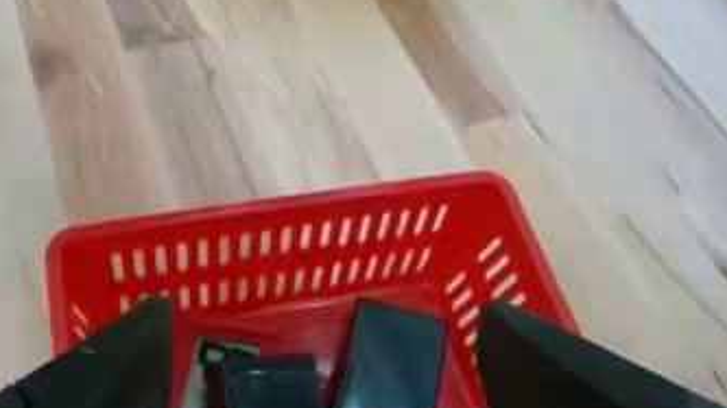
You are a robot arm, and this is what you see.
Along the viewing direction, how far away is point x=101, y=212? Tell me briefly.
Answer:
Approximately 0.273 metres.
Say which is more distant from the camera: point x=511, y=153 or point x=230, y=238. Tell me briefly.
Answer:
Point x=511, y=153, by depth.
Looking at this photo, what's the depth of point x=64, y=252? Tell me briefly.
Answer:
Looks like 0.202 metres.
Checking: how far is point x=474, y=400 from my camera right now? Tell me briefly.
Answer:
About 0.263 metres.
Tell me the distance from the viewpoint to point x=101, y=184. Tell me briefly.
Answer:
Roughly 0.280 metres.
Has point x=167, y=228 got more than 0.09 metres of space between it and the camera? True or false?
Answer:
true
